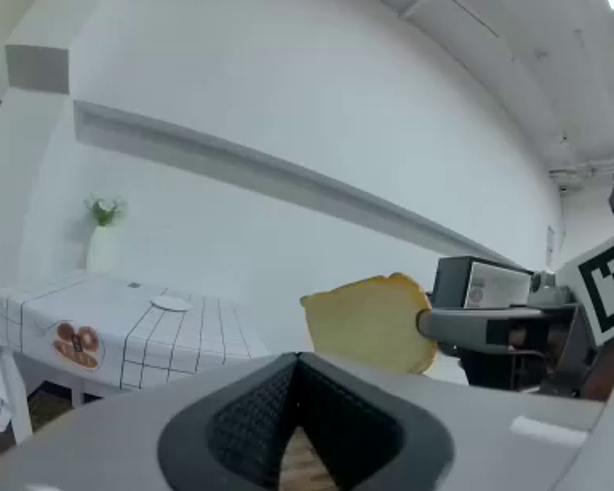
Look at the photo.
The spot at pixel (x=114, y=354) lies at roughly 0.48 m from the camera.
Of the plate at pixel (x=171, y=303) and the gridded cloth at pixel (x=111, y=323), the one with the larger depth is the plate.
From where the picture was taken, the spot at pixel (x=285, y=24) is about 1.07 m away.
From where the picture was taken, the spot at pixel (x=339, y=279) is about 1.42 m away.
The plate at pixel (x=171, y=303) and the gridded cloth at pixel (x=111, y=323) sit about 0.33 m from each other.
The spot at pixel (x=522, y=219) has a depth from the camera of 2.17 m.
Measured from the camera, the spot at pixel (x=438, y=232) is 1.76 m away.
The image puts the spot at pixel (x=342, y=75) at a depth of 1.22 m.
